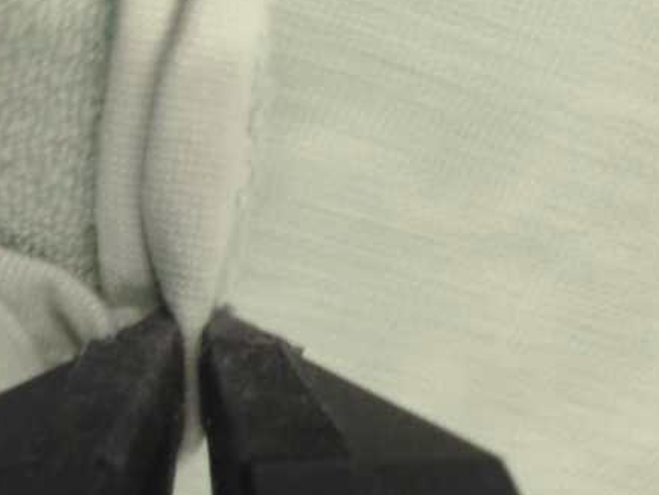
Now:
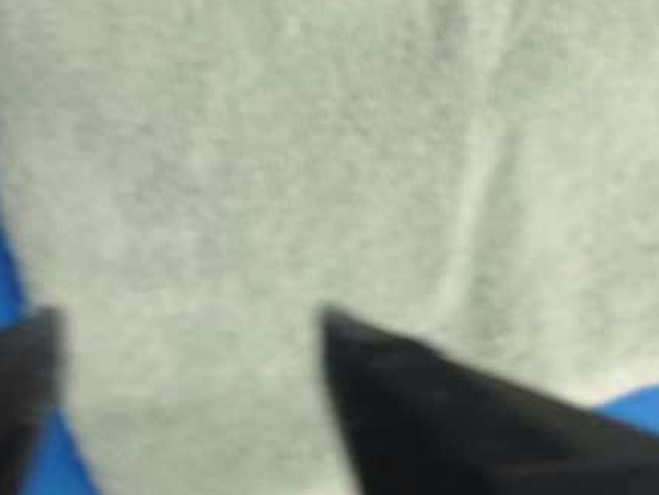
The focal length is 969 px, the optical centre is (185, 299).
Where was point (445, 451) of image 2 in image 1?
on the gripper
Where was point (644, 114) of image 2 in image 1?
out of view
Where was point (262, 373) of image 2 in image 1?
out of view
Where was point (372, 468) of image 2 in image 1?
on the gripper
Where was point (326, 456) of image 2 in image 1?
out of view
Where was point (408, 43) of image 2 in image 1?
out of view
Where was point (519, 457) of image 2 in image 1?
on the gripper
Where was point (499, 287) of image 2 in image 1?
out of view
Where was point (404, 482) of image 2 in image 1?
on the gripper
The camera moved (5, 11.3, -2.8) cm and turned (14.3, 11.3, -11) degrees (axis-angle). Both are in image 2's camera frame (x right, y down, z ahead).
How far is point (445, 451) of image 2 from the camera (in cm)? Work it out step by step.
Same point in image 1: it moves with the camera, so can't triangulate
Depth by eye ≈ 10.5 cm
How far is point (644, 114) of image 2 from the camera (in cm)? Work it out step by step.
Same point in image 1: out of view, so can't triangulate
Depth by eye ≈ 23.2 cm
